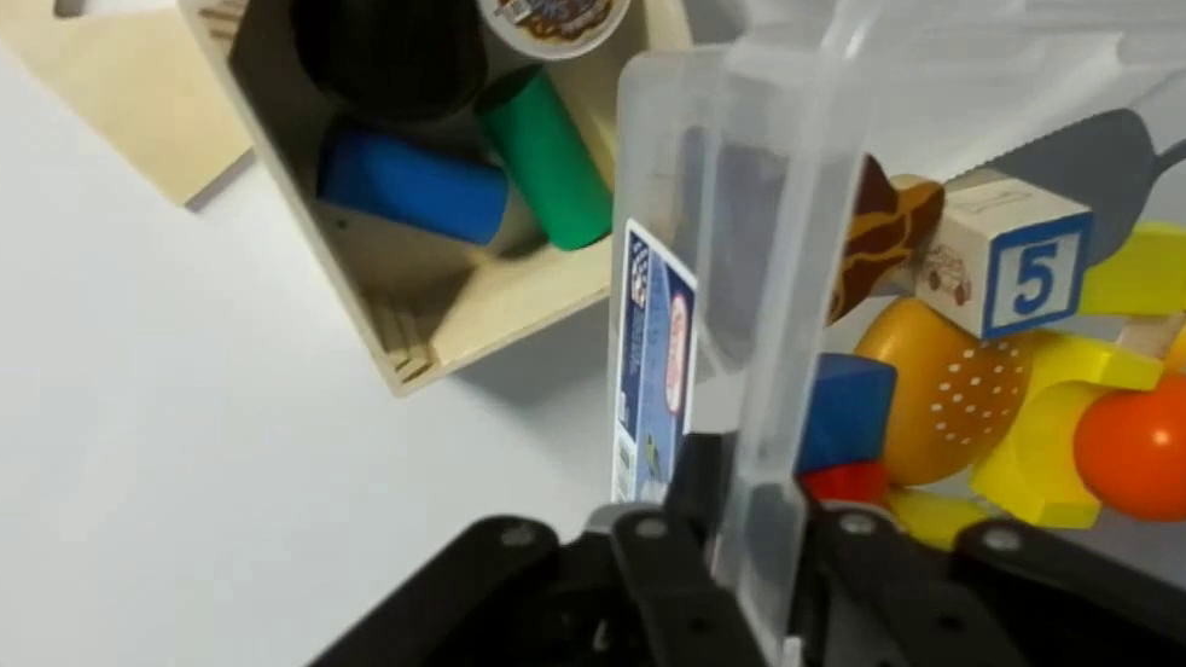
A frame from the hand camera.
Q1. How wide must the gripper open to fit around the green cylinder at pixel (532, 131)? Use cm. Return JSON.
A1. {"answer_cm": 2.8}

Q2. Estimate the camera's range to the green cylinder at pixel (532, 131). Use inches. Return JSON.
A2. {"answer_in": 11.9}

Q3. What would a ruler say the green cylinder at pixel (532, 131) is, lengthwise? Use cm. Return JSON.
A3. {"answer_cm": 6.6}

